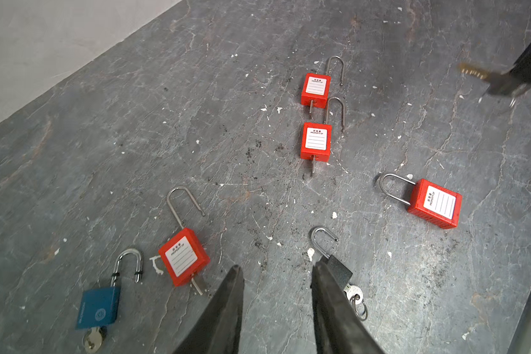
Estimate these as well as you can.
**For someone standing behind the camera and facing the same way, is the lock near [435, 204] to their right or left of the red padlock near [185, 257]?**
Right.

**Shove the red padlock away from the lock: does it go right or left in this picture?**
Left.

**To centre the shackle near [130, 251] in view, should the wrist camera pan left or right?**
Left.

